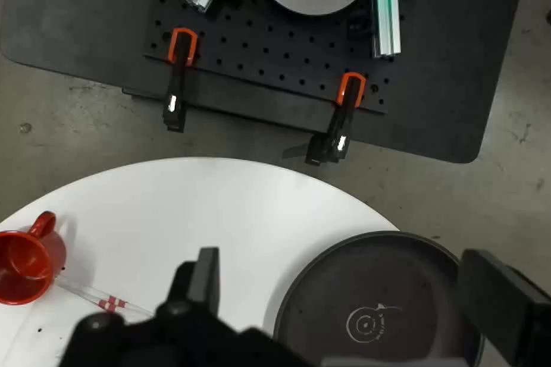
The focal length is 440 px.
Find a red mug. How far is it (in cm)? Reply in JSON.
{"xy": [18, 263], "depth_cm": 55.0}
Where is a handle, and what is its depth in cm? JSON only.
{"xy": [41, 228], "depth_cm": 52.0}
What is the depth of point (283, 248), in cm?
62.3
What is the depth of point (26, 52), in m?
0.510
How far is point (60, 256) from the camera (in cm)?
54.5
